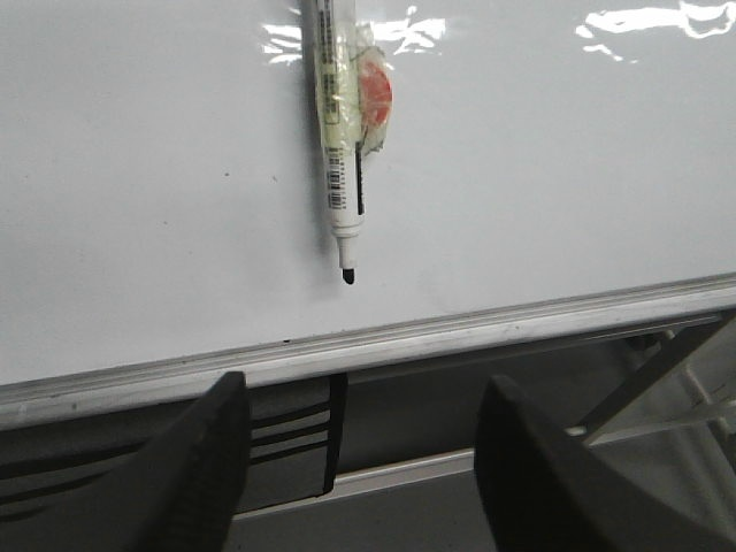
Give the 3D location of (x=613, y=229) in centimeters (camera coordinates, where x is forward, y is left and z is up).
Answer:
(27.9, -12.0, 1.2)

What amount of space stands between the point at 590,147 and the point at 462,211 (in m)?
0.066

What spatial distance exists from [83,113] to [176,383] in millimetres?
116

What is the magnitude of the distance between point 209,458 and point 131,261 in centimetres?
16.2

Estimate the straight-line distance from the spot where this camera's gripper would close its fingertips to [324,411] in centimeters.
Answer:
29.7

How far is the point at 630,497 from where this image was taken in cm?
7.4

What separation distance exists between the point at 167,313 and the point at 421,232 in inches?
4.51

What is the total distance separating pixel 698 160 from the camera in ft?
0.909

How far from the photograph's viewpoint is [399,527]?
996mm

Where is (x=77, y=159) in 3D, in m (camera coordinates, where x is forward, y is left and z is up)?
(0.210, 0.107, 0.035)

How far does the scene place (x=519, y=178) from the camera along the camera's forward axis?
257 mm

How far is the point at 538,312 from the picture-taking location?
284mm

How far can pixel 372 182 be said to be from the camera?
0.791 feet

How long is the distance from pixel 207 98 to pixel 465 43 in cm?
10.5

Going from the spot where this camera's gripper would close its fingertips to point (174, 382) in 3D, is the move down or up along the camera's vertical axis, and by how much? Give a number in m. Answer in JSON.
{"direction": "down", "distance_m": 0.023}

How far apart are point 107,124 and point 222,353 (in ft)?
0.346

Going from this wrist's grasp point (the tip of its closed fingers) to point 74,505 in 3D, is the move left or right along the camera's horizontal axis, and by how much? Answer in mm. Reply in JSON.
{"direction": "left", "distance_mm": 35}

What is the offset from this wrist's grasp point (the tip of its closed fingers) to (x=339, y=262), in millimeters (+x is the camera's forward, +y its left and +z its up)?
(111, 11, 29)

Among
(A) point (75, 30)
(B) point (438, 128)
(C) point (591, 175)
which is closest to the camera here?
(A) point (75, 30)

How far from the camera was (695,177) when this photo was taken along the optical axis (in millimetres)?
280

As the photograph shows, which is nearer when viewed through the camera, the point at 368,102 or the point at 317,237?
the point at 368,102

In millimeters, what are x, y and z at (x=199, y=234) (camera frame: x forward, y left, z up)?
(230, 69, 8)

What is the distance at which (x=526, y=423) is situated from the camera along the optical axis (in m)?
0.093

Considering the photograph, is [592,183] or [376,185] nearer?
[376,185]

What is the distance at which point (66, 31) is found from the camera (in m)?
0.197

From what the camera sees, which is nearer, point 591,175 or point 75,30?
point 75,30

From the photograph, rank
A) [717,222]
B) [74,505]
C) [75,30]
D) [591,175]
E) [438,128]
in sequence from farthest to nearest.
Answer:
[717,222]
[591,175]
[438,128]
[75,30]
[74,505]
